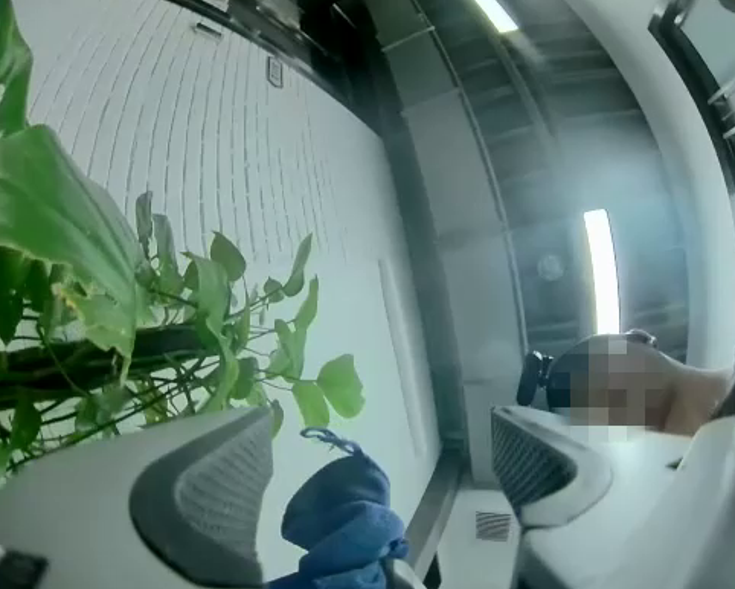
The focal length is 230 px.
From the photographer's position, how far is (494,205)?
1601 mm

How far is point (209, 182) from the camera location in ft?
2.555

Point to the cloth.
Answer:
(346, 553)

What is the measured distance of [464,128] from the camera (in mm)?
1627

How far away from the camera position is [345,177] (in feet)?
5.125

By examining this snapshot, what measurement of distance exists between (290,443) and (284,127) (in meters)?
1.634

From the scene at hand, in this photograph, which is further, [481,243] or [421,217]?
[421,217]

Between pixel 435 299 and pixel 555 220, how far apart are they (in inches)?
53.40

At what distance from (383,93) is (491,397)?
11.384 feet

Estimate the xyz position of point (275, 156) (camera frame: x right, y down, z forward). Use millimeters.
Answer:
(-484, -710, 1061)

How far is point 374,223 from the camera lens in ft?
5.914

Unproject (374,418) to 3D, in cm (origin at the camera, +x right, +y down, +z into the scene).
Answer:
(3.7, 83.4, 143.0)

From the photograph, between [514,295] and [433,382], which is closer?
[514,295]

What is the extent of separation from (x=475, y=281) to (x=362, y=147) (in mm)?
1512

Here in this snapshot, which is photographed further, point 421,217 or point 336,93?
point 421,217

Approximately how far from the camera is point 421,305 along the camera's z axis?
7.730 ft

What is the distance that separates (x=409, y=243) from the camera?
2.343 meters

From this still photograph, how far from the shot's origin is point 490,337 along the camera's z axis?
1.746 meters
